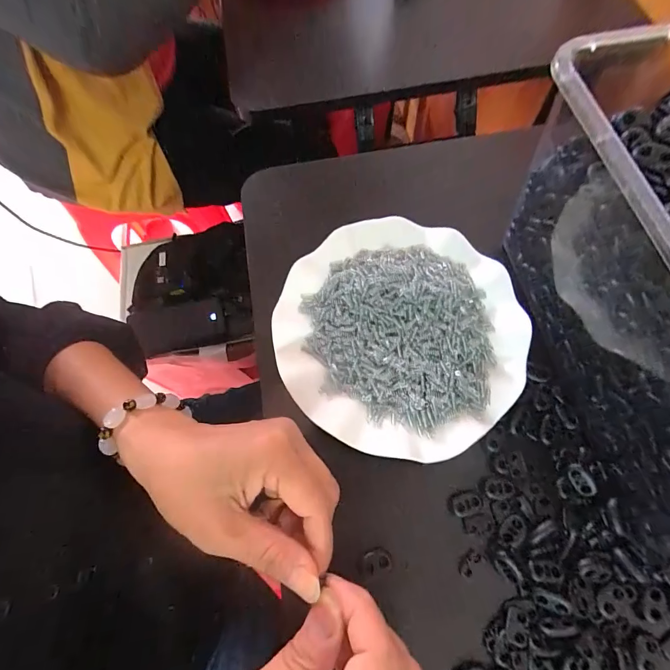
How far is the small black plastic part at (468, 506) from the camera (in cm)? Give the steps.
Opposite edges: (451, 511), (482, 499)
True size ≈ 2.2 cm
Size in the image = √((482 - 451)² + (511 - 499)²) = 33 px
Focal length ≈ 370 px
Distance from the camera = focal length × true size / size in the image = 370 × 2.2 / 33 = 24.7 cm
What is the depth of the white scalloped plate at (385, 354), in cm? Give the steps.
Opposite edges: (272, 340), (531, 340)
True size ≈ 19.3 cm
Size in the image = 531 - 272 = 259 px
Distance from the camera = focal length × true size / size in the image = 370 × 19.3 / 259 = 27.6 cm
